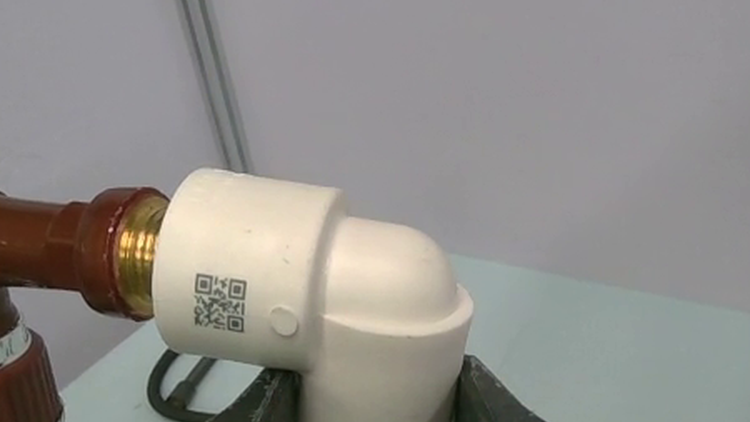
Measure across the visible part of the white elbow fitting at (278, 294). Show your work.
True size ≈ 6.2 cm
Endpoints: (160, 234), (454, 384)
Size in pixels = √((454 - 160)² + (384 - 234)²) = 330 px
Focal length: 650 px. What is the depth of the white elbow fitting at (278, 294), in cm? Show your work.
Depth = focal length × true size / size in pixels = 650 × 6.2 / 330 = 12.2 cm
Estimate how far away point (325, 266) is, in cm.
11.7
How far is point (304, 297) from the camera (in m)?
0.11
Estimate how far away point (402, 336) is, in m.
0.12
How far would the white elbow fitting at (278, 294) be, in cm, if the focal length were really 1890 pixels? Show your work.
Depth = focal length × true size / size in pixels = 1890 × 6.2 / 330 = 35.5 cm
